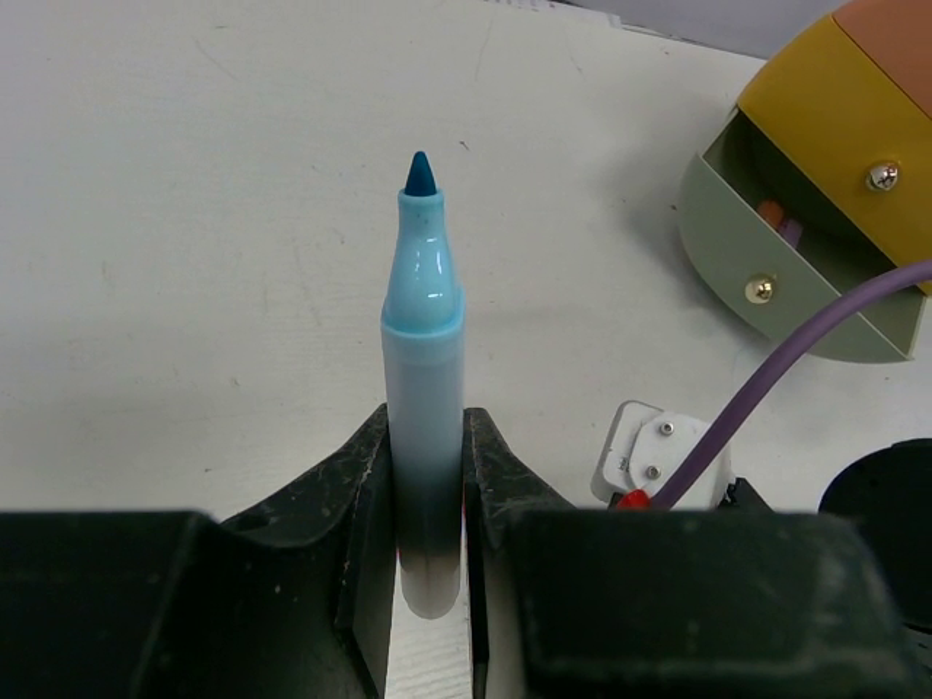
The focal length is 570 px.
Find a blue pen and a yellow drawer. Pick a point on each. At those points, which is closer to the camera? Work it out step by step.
Blue pen: at (423, 312), depth ≈ 9.7 cm
Yellow drawer: at (820, 101), depth ≈ 40.6 cm
Compare the depths: 9.7 < 40.6
Answer: blue pen
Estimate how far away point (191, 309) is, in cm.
33.6
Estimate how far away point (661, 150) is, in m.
0.542
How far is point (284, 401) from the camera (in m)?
0.337
